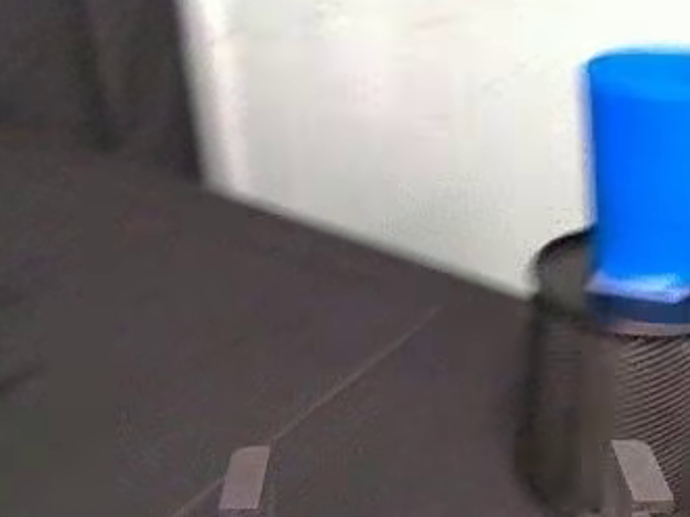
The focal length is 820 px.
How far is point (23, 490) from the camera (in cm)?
36.4
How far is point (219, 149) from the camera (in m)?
1.12
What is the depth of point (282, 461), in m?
0.37
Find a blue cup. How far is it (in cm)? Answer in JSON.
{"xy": [666, 107], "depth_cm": 27.6}
